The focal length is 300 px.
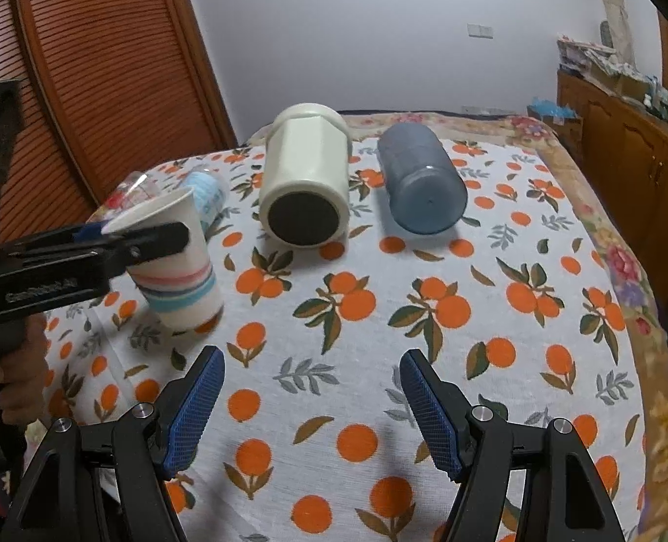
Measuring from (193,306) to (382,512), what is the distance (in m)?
0.167

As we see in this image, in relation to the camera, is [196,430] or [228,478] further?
[228,478]

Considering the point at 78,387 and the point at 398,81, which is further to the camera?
the point at 398,81

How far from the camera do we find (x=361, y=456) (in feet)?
0.430

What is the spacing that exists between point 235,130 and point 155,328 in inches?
97.59

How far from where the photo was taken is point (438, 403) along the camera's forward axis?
8.3cm

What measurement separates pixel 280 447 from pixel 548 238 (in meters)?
0.260

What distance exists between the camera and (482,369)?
6.02 inches

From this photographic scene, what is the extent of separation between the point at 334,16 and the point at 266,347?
2.147m

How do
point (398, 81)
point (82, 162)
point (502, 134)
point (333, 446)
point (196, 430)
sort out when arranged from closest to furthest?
point (196, 430)
point (333, 446)
point (82, 162)
point (502, 134)
point (398, 81)

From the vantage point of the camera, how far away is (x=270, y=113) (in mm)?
2098

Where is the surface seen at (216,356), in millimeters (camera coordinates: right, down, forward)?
(-44, 33, 105)

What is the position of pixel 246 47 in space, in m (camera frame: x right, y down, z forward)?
(-0.604, -1.648, 1.694)

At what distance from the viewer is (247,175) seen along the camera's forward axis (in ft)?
1.232

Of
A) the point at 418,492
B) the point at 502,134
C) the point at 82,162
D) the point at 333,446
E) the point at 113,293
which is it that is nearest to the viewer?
the point at 418,492

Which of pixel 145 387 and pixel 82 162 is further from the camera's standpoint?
pixel 82 162

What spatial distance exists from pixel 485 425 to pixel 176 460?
3.40 inches

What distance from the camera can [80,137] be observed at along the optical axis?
0.596 meters

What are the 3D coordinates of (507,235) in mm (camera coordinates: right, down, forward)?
(148, -30, 225)

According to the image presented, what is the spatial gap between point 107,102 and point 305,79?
61.03 inches

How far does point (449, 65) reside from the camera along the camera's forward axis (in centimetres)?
156.5

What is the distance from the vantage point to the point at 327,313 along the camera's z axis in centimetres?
19.9

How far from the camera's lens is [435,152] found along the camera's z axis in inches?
8.58
